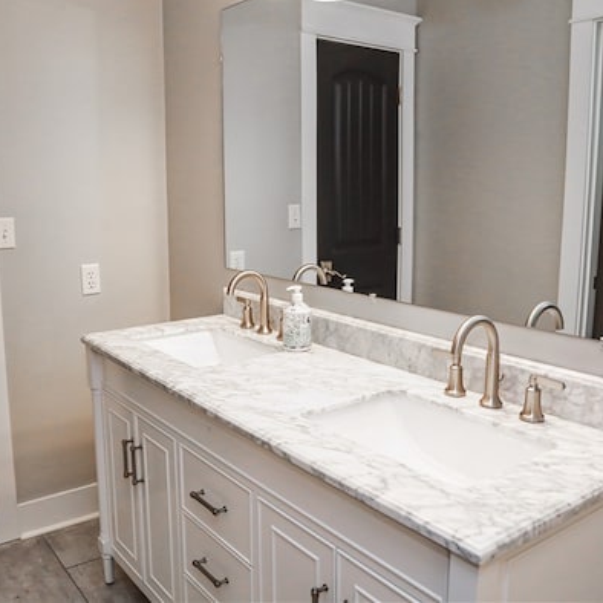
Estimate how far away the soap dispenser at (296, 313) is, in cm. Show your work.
Endpoints: (296, 284), (296, 350)
Actual size ≈ 19.5 cm
Size in pixels = 350 - 284 = 66 px
Focal length ≈ 660 px
Depth = focal length * actual size / size in pixels = 660 * 19.5 / 66 = 195.0 cm
